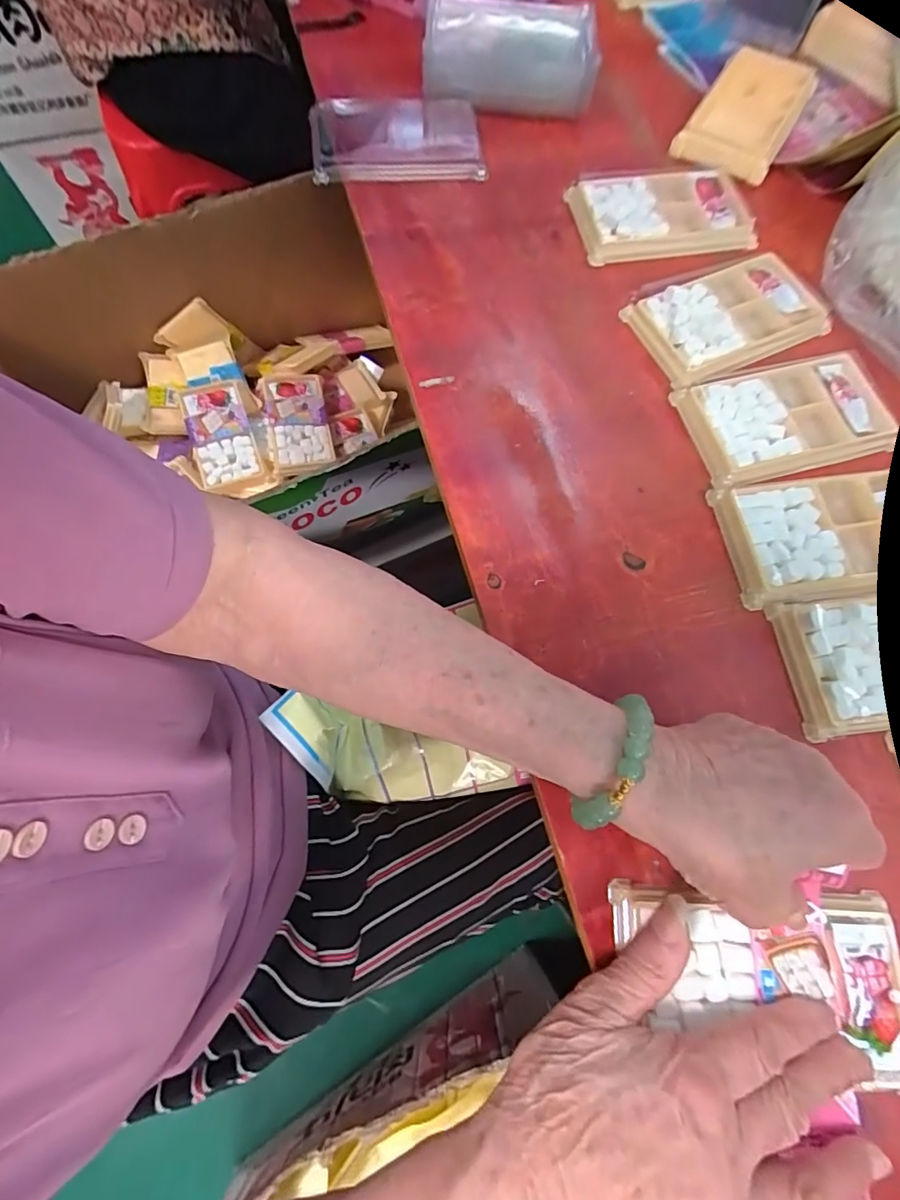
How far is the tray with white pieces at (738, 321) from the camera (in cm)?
36.3
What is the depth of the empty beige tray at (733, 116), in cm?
43.2
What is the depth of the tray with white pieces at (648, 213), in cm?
39.5
